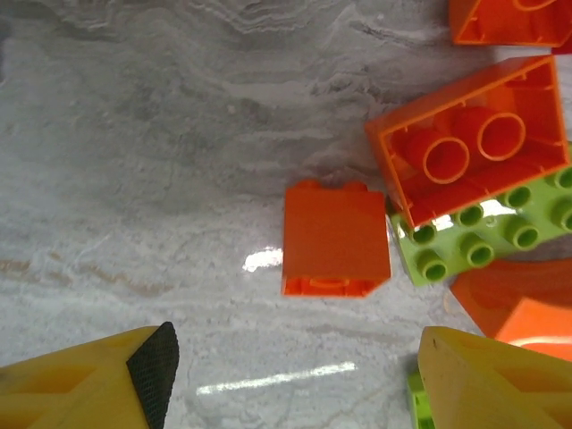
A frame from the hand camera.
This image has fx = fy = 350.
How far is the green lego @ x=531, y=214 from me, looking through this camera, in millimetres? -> 117 millimetres
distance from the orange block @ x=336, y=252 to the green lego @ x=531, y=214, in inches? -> 2.7 inches
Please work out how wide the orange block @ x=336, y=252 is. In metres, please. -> 0.031 metres
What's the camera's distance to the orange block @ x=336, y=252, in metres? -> 0.106 metres
